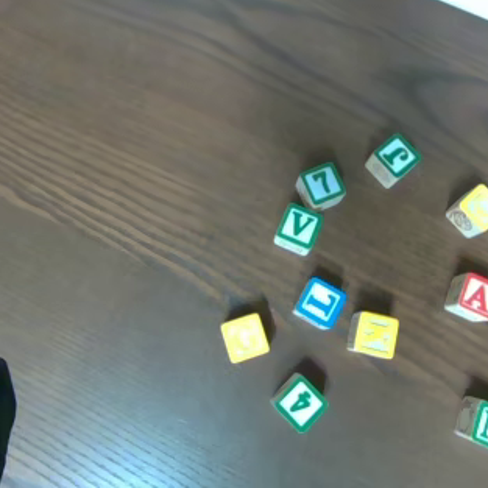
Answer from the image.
Could you tell me the width of the yellow cube near [244, 334]? [mm] Answer: 30 millimetres.
What distance separates the yellow cube near [244, 334] from the camera? [mm] Answer: 382 millimetres.
Looking at the picture, what's the actual width of the blue cube near [323, 300]? [mm] Answer: 32 millimetres.
